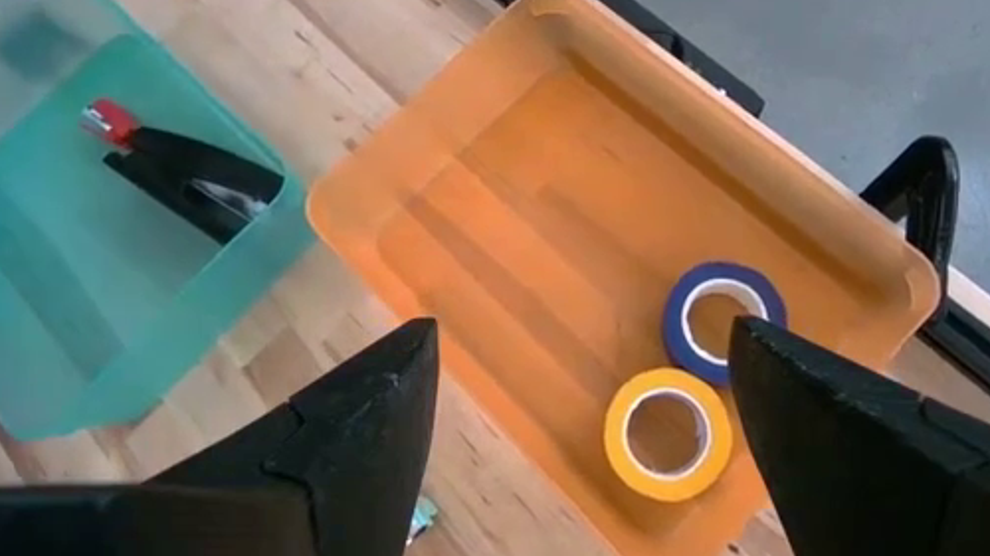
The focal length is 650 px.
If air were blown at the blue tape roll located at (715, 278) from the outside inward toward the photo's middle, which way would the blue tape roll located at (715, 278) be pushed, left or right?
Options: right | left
left
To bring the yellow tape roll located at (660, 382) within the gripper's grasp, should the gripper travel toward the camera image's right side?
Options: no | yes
yes
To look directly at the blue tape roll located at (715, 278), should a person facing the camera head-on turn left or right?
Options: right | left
left
